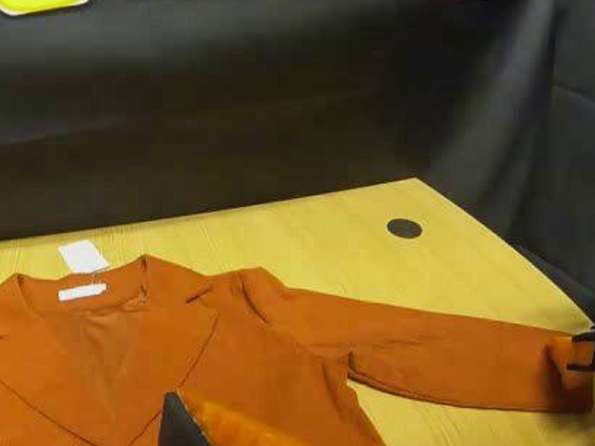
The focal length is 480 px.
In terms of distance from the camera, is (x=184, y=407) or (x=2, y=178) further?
(x=2, y=178)

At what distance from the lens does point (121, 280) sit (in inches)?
19.00

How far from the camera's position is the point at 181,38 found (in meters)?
0.471

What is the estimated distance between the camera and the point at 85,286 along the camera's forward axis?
18.45 inches

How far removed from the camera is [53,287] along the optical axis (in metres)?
0.457

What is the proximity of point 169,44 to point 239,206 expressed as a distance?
27.5 centimetres

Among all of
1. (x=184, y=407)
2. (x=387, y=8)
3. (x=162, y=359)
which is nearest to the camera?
(x=184, y=407)

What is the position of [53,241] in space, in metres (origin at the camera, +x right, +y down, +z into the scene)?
(-0.315, 0.029, 0.544)

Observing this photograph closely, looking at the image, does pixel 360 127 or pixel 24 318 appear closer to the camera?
pixel 24 318

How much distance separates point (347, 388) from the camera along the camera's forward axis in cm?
39.3

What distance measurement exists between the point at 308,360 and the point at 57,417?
0.227 metres

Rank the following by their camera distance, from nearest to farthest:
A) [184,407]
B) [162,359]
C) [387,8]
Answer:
[184,407], [162,359], [387,8]

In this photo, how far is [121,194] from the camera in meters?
0.558

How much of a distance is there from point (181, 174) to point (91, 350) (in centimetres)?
28.2

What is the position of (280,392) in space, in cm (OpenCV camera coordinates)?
(-0.2, 16.2, 38.6)

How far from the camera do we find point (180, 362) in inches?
15.43

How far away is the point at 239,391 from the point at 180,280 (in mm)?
165

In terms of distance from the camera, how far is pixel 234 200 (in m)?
0.639

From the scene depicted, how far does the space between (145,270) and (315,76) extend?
34.1 centimetres

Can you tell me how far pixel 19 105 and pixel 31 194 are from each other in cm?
13.7

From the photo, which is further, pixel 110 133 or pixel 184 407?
pixel 110 133

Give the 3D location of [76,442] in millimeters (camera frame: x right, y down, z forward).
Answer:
(-148, 196, 295)

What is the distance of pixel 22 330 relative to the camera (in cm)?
39.3
